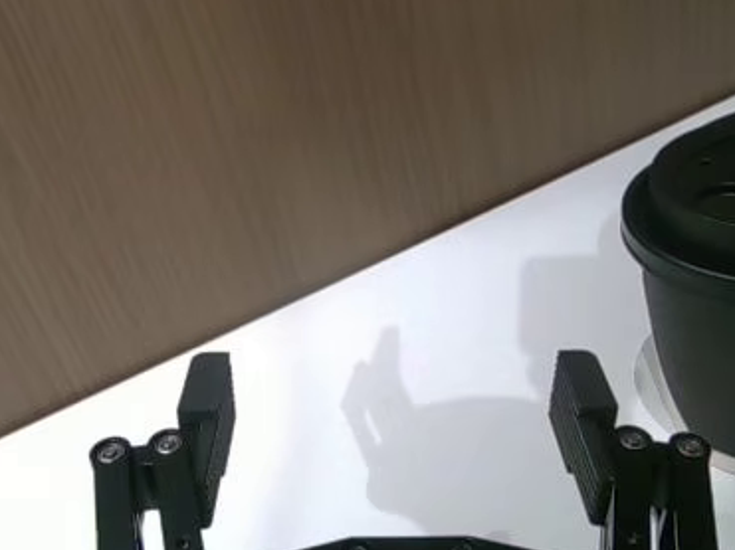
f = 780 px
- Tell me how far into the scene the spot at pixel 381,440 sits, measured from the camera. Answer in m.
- The spot at pixel 381,440 sits about 0.320 m away.
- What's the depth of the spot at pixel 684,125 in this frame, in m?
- Estimated at 0.488 m.
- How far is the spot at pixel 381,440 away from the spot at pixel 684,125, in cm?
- Around 30.4 cm, point to point.
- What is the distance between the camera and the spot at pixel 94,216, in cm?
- 35.2 cm.
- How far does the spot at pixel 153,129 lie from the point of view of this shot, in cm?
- Roughly 34.6 cm from the viewpoint.
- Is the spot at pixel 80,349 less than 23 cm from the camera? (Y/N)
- N
